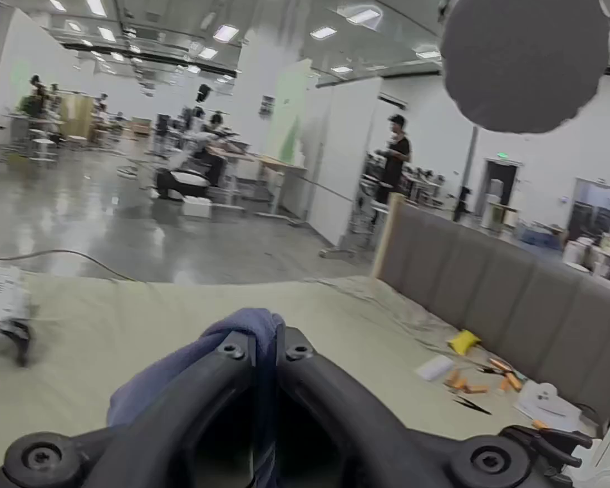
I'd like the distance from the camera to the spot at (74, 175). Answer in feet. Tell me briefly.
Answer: Seen from the camera, the spot at (74, 175) lies at a depth of 11.9 ft.
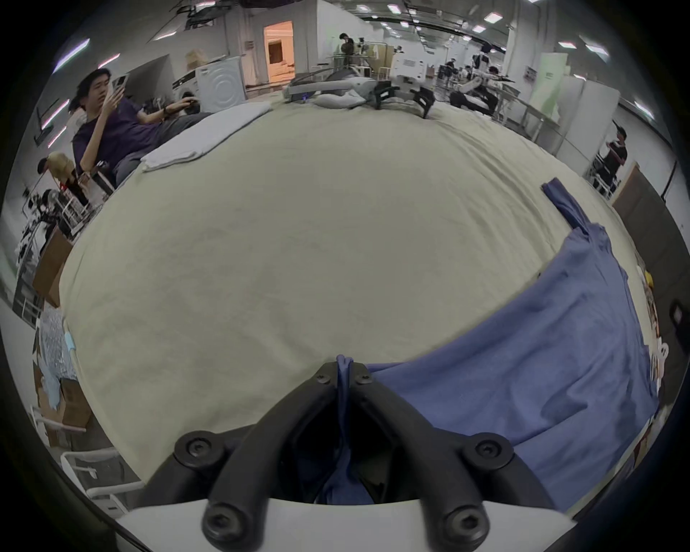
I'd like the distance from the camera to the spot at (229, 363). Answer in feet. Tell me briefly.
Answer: Seen from the camera, the spot at (229, 363) lies at a depth of 0.4 ft.
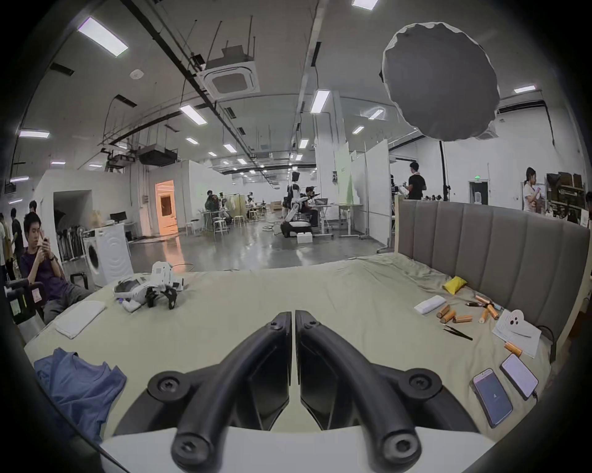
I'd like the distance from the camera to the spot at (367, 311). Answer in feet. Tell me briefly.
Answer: Seen from the camera, the spot at (367, 311) lies at a depth of 1.7 ft.
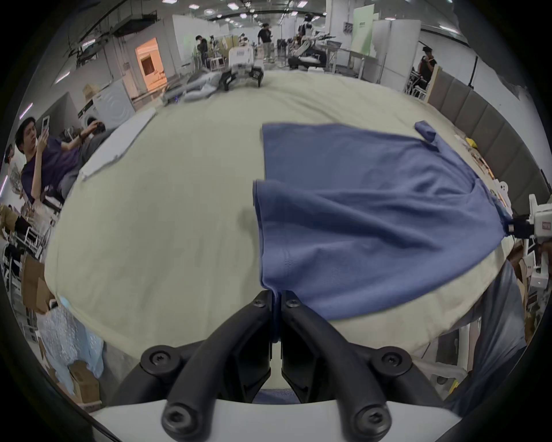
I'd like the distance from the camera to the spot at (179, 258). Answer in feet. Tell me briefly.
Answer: Seen from the camera, the spot at (179, 258) lies at a depth of 0.5 ft.
